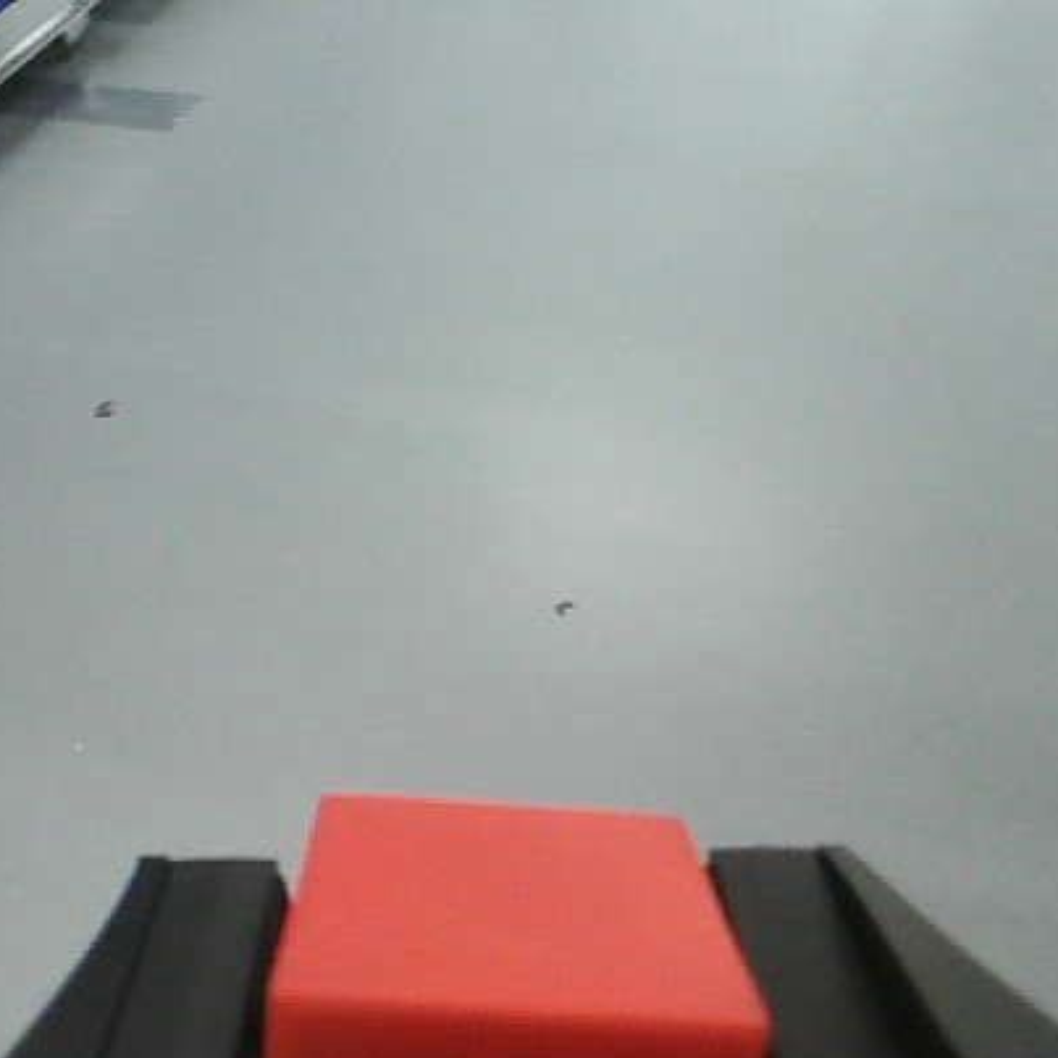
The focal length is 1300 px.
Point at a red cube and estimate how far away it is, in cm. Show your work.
Location: (521, 1022)
Opposite edges: (269, 1027), (767, 1027)
Apparent span = 767 − 269 = 498 px
Real span ≈ 3.4 cm
Distance = focal length × real span / apparent span = 1300 × 3.4 / 498 = 8.9 cm
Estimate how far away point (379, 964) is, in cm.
9.2
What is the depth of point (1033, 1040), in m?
0.088
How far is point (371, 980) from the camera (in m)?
0.090
